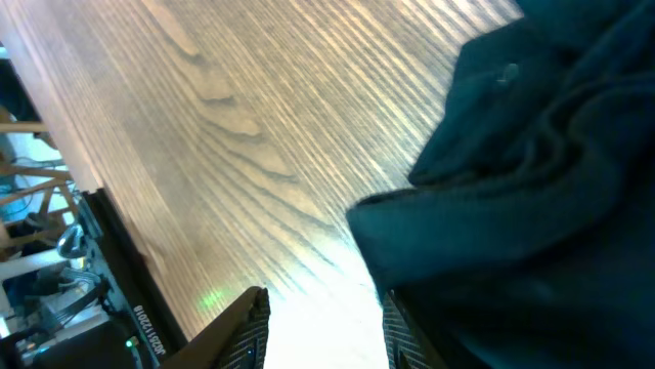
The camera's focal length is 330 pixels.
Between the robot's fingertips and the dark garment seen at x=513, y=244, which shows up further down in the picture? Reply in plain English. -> In the picture, the robot's fingertips appear further down.
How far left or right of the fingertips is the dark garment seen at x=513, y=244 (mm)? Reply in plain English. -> Compared with the fingertips, the dark garment seen at x=513, y=244 sits off to the side by 58 mm to the right.
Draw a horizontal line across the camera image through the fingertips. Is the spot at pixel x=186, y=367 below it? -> Yes.
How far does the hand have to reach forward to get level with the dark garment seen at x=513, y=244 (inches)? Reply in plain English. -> The along-axis distance from the fingertips to the dark garment seen at x=513, y=244 works out to 0.5 in.
